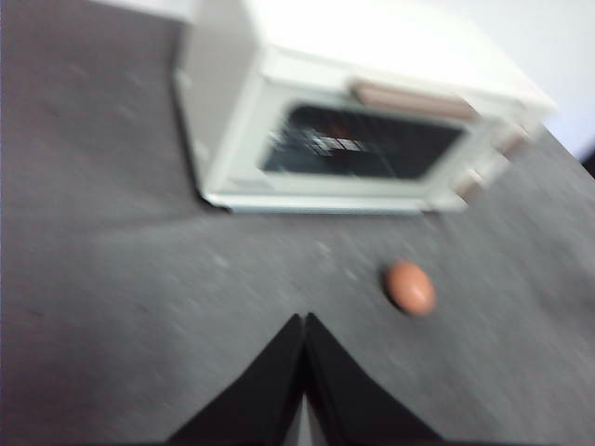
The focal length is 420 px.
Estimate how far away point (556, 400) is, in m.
0.471
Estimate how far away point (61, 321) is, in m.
0.318
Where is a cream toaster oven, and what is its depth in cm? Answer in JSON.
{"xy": [323, 106], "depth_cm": 36.2}
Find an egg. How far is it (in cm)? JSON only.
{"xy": [410, 287], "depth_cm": 45.7}
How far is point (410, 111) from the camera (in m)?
0.398
